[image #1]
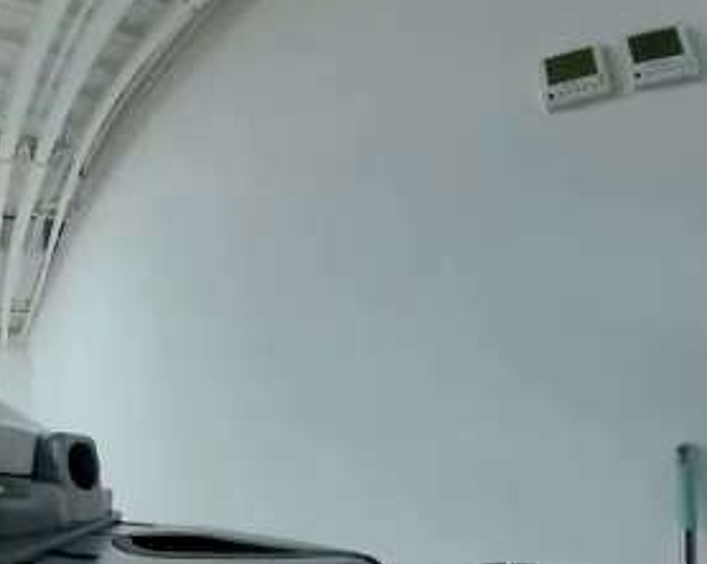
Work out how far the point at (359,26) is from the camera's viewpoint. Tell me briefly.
Looks like 0.777 m.
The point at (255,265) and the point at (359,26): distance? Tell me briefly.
0.530 m
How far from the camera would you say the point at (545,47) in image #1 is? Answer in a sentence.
The depth is 0.490 m.
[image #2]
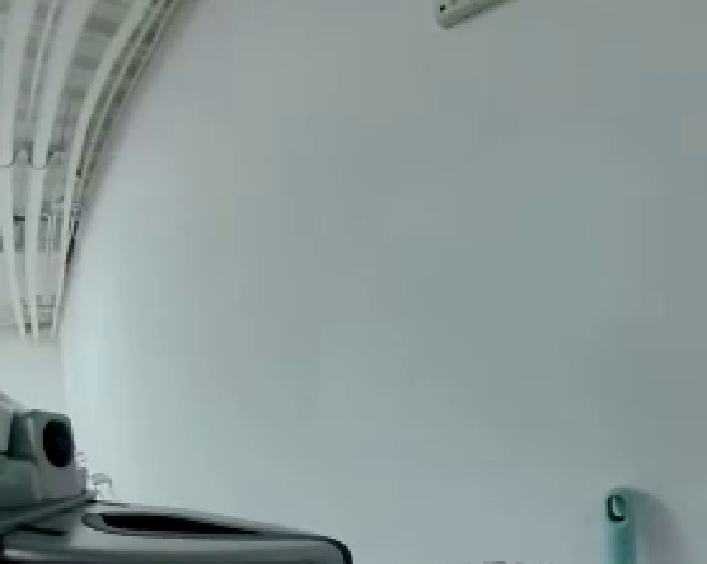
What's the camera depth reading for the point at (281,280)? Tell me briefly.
Looks like 0.557 m.
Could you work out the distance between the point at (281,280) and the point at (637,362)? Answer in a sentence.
I'd say 0.455 m.
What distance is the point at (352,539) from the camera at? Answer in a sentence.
Its depth is about 0.422 m.
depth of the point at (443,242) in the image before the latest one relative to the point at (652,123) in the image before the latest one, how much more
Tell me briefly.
Around 0.185 m deeper.
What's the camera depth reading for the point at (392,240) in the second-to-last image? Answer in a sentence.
Its depth is about 0.626 m.
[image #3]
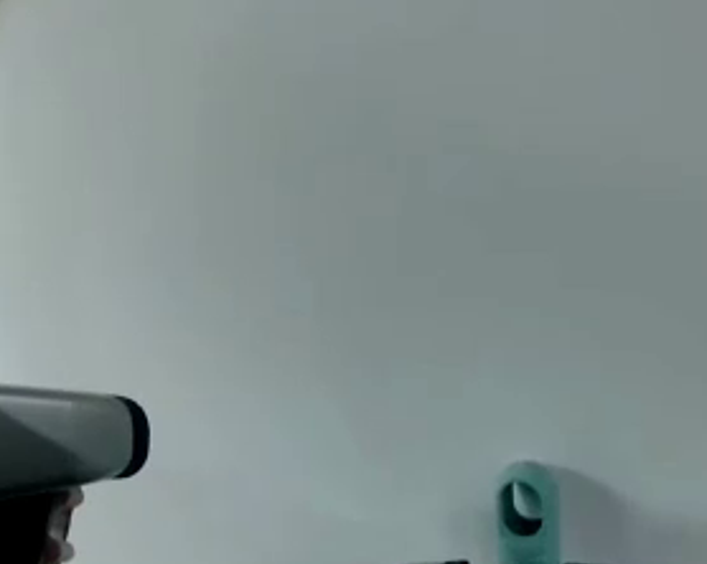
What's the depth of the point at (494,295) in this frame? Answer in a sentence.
It's 0.120 m away.
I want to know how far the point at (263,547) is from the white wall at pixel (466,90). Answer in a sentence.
They're about 0.229 m apart.
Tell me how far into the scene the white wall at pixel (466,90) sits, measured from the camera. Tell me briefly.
0.128 m.
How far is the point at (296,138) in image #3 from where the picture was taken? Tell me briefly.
About 0.174 m.
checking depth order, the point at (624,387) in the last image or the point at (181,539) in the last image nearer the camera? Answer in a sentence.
The point at (624,387) in the last image is nearer the lens.
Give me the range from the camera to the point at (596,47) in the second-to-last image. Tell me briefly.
Looks like 0.257 m.
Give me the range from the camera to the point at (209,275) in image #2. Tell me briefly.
0.745 m, roughly.
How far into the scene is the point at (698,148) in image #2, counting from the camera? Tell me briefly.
About 0.191 m from the camera.
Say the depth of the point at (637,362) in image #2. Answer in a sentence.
The camera is 0.208 m from the point at (637,362) in image #2.
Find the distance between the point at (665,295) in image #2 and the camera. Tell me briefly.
0.199 m from the camera.
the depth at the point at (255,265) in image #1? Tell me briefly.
Approximately 0.884 m.
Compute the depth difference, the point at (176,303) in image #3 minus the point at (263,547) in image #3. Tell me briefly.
About 0.044 m further away.
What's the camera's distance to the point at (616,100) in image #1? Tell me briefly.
0.411 m, roughly.
